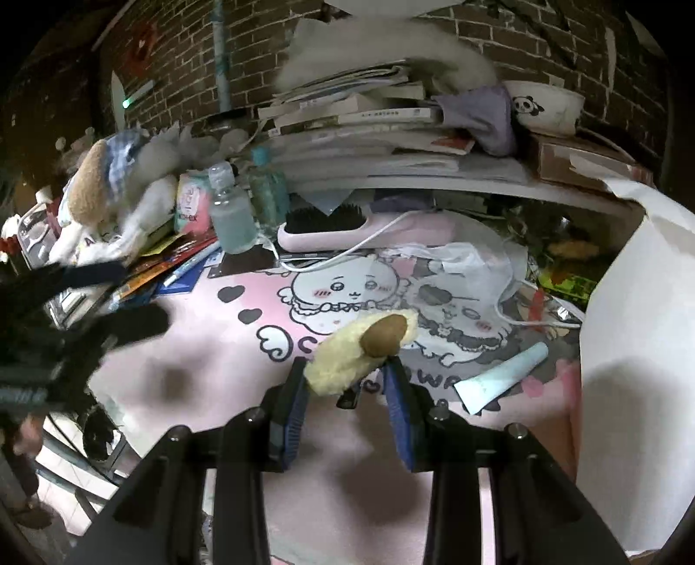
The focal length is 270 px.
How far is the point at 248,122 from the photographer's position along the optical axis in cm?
47.5

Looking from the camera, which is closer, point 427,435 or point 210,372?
point 427,435

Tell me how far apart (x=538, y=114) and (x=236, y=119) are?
55.9 cm

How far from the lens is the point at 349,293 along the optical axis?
237 mm

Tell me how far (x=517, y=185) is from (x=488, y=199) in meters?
0.10

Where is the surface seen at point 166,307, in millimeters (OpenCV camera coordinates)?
(-193, 14, 237)

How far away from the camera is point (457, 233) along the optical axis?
272 millimetres

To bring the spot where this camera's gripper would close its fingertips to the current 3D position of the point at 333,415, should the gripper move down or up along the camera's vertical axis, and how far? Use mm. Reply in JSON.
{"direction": "down", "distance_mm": 39}

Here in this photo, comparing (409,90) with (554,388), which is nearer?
(554,388)

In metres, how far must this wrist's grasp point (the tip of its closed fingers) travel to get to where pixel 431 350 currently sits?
0.08

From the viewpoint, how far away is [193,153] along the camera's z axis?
0.38 m

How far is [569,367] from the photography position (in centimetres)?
14.7

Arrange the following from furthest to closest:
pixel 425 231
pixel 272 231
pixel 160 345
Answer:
pixel 272 231
pixel 425 231
pixel 160 345

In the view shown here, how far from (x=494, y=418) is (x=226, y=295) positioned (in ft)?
0.82

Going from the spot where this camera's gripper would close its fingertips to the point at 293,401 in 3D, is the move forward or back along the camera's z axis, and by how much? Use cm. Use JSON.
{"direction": "back", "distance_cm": 4.6}

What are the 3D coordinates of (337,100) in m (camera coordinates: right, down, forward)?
(-0.012, -0.248, 0.275)

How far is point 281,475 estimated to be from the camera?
0.12 metres

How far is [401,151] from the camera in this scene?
263mm

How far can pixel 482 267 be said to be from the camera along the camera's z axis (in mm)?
244

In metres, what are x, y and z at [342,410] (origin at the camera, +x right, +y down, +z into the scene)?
(-0.003, 0.073, 0.156)

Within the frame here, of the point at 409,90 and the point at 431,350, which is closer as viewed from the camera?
the point at 431,350

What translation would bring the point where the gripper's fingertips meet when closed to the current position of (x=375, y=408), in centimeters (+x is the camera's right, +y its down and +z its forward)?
(1.7, 3.5, 2.7)

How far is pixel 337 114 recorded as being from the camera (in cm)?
29.3

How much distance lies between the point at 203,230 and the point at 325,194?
181mm

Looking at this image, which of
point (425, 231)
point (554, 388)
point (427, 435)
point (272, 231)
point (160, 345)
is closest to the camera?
point (427, 435)

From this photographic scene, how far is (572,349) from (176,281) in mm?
413

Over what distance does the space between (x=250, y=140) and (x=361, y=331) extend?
440 mm
